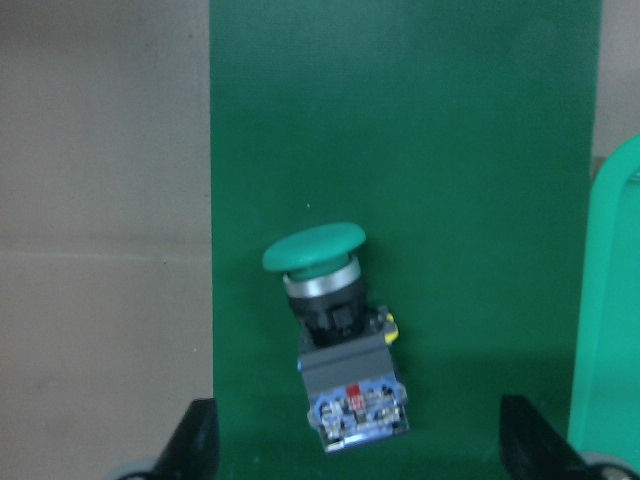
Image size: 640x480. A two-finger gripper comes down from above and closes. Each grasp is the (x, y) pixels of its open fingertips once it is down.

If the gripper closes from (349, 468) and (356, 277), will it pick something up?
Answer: No

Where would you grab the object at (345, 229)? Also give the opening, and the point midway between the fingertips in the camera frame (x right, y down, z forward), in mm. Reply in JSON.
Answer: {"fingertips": [[253, 387], [432, 288]], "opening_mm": 82, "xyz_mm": [6, 40, 182]}

